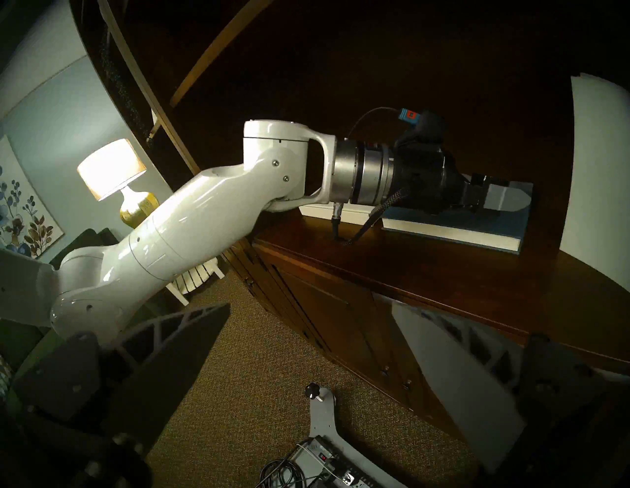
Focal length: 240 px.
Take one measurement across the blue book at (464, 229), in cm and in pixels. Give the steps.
Real size ≈ 19.3 cm
Opposite edges: (404, 231), (525, 228)
Size in the image = sqrt((525 - 404)^2 + (231 - 228)^2) = 121 px
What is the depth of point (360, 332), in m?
0.55
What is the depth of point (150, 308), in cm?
171.8
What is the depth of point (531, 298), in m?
0.25
